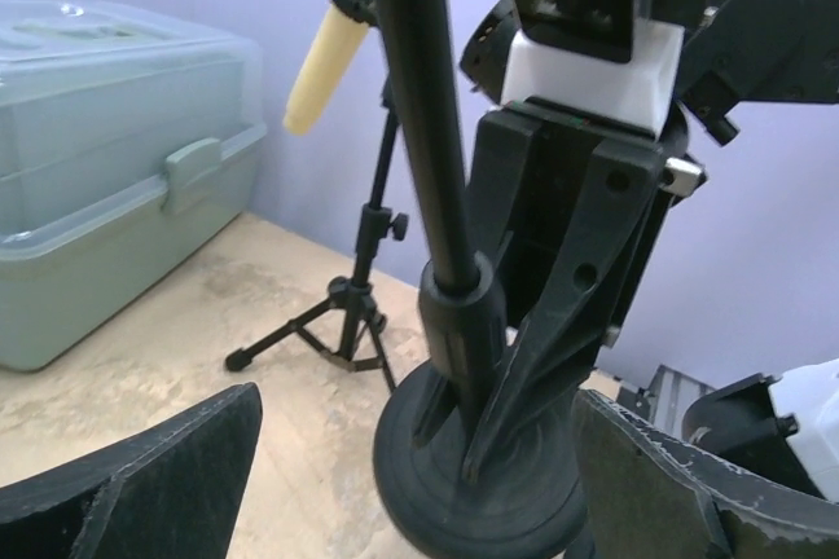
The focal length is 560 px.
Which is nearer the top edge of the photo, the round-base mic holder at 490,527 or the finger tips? the finger tips
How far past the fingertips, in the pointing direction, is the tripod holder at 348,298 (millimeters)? 227
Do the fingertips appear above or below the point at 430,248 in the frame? below
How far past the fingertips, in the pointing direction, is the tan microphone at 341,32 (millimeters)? 351
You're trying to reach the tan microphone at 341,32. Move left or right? left
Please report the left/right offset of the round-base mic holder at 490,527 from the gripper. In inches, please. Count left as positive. -1.1
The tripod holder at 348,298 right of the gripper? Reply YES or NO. NO
